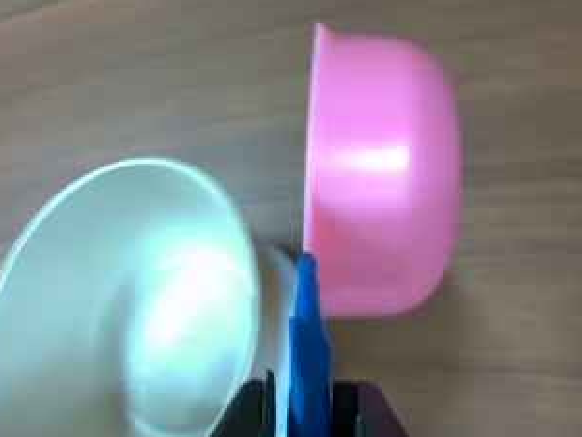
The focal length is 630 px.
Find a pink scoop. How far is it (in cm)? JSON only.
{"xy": [382, 197], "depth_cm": 12.7}
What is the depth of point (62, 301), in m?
0.35
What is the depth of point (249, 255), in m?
0.27
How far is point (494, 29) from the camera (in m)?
0.38
